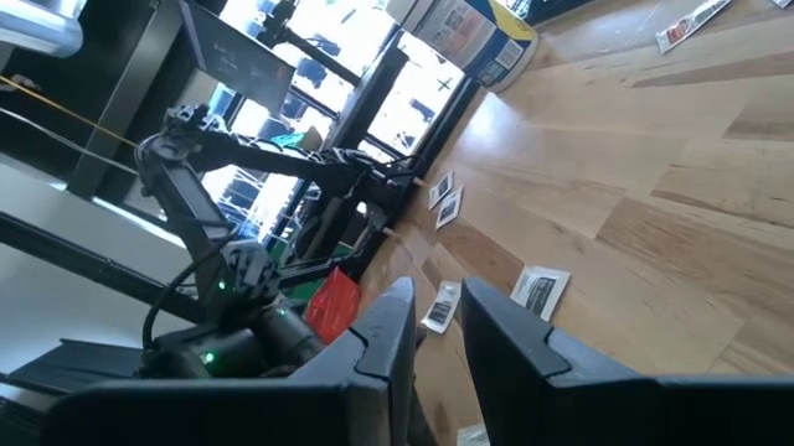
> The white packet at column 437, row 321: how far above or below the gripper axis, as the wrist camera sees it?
In the end effector frame, the vertical misalignment between the approach axis and the white packet at column 437, row 321 is 19.1cm down.
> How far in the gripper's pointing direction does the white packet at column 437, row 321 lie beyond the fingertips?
For the fingertips to be even with the white packet at column 437, row 321, the arm must advance 27.1cm.
